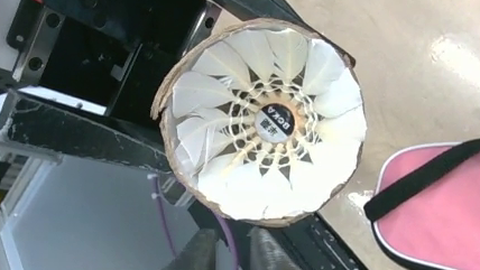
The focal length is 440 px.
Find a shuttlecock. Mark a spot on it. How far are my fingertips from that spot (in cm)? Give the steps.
Where the fingertips would meet: at (232, 238), depth ~ 14.9 cm
Shuttlecock: at (264, 126), depth ~ 16.5 cm
Forward = object depth - fingertip depth = 16.5 - 14.9 = 1.6 cm
Right of the fingertips ~ 1.2 cm
Down from the fingertips ~ -4.0 cm
Total distance = sqrt(forward**2 + right**2 + down**2) = sqrt(1.6**2 + 1.2**2 + (-4.0)**2) = 4.5 cm
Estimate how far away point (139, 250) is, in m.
0.632
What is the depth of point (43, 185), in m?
0.835
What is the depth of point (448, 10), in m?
0.419
